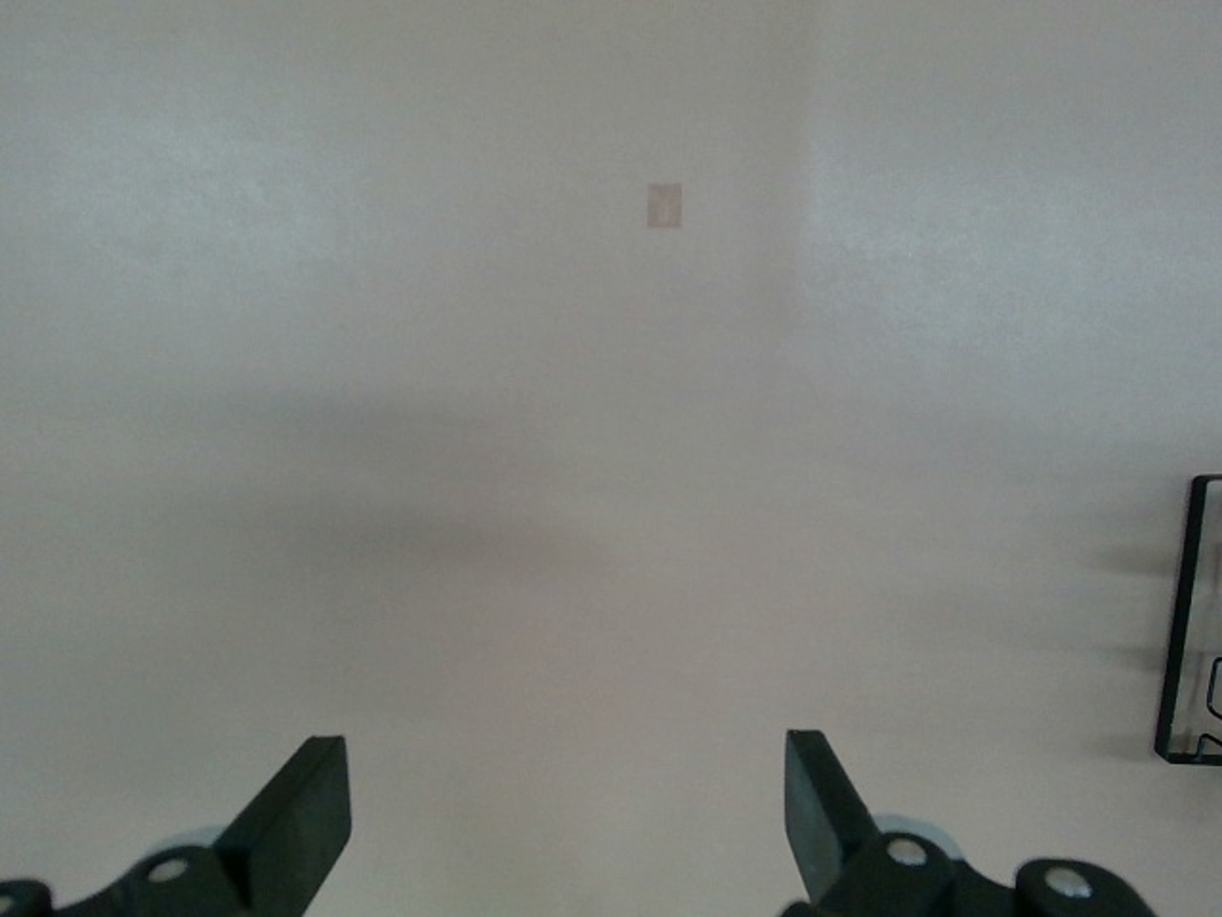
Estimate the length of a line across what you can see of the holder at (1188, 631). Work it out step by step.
Physical size ≈ 21.6 cm
Opposite edges: (1187, 491), (1187, 765)
Size in the image = 765 - 491 = 274 px
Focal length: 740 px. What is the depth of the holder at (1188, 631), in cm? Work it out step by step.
Depth = focal length × physical size / size in the image = 740 × 21.6 / 274 = 58.3 cm
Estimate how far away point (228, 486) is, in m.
0.57
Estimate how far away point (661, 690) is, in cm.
58.7
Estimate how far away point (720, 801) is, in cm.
60.2
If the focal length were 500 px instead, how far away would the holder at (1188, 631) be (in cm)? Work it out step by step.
Depth = focal length × physical size / size in the image = 500 × 21.6 / 274 = 39.4 cm
